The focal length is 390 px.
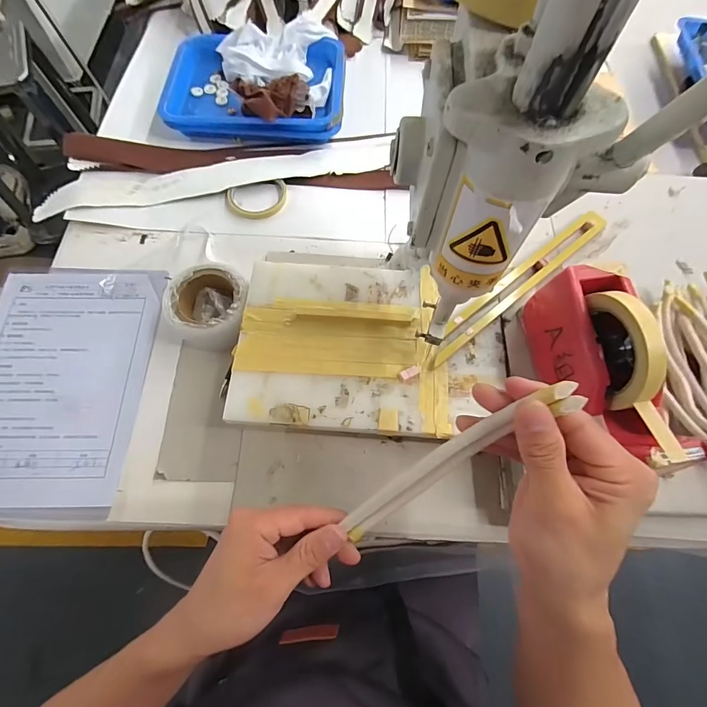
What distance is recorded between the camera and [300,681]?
34.8cm

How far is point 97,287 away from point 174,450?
0.26 metres

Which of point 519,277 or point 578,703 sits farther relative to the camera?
point 519,277

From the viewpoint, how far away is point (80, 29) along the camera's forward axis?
58.46 inches

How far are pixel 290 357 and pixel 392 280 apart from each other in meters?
0.15

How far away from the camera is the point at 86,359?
484 mm

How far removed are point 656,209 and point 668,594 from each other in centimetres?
99.3

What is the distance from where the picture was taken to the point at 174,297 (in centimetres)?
46.9

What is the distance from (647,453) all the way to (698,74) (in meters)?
0.74

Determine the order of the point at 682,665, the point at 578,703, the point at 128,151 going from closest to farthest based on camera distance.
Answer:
1. the point at 578,703
2. the point at 128,151
3. the point at 682,665

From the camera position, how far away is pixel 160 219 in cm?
56.4

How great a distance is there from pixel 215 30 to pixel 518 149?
772mm

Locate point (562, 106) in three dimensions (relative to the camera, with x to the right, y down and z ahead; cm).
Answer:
(9.6, -11.4, 17.8)

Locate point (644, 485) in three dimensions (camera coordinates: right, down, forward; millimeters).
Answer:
(160, 72, 212)

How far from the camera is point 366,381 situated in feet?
1.37

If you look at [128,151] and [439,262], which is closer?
[439,262]

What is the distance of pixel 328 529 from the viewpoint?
0.28 metres

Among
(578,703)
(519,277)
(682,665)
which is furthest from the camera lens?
(682,665)

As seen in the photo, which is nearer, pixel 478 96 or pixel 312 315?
pixel 478 96

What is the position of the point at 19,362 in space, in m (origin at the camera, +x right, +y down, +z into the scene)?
(-0.410, 0.011, 0.474)

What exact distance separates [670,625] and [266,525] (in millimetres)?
1217

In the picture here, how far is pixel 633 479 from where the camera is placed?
212mm

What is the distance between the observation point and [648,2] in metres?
1.00
